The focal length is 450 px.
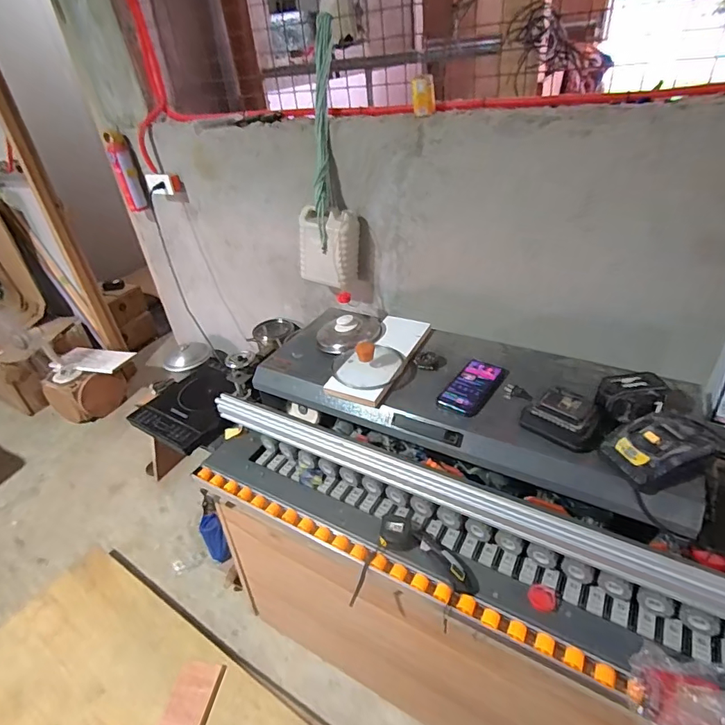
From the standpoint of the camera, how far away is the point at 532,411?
2.709 ft

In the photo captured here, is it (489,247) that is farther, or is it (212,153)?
(212,153)

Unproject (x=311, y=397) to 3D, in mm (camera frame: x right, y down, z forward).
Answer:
(-114, 77, 1001)

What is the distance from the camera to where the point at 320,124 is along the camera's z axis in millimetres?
1240

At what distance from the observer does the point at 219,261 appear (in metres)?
1.757

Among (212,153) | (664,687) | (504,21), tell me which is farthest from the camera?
(212,153)

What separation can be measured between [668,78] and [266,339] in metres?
1.348

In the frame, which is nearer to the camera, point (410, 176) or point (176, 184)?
point (410, 176)

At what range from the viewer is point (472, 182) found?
3.685 feet

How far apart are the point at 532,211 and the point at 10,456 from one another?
2674 millimetres

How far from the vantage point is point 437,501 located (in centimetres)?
93.3

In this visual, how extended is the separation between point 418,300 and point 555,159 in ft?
1.728

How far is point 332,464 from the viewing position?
1047mm

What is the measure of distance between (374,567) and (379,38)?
4.071ft

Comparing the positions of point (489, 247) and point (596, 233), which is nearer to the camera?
point (596, 233)

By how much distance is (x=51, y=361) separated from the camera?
2429mm

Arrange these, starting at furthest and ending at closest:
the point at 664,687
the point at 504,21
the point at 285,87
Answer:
1. the point at 285,87
2. the point at 504,21
3. the point at 664,687

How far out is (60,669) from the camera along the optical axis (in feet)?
4.720

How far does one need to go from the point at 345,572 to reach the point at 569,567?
0.537 m

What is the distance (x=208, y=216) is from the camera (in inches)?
65.50

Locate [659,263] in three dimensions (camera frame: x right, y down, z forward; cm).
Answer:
(66.9, -22.5, 101.7)

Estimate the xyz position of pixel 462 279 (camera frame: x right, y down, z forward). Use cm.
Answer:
(27.9, -23.5, 126.1)

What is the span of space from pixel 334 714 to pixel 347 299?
1.275 metres
